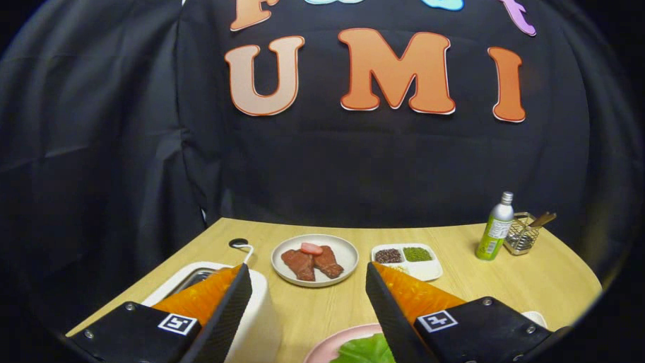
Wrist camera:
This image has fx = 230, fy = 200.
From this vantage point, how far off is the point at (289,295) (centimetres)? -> 40.5
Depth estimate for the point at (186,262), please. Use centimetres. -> 47.0
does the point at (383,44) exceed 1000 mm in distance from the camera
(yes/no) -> no
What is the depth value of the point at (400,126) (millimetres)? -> 677
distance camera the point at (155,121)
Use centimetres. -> 68.1
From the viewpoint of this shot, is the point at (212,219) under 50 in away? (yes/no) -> yes
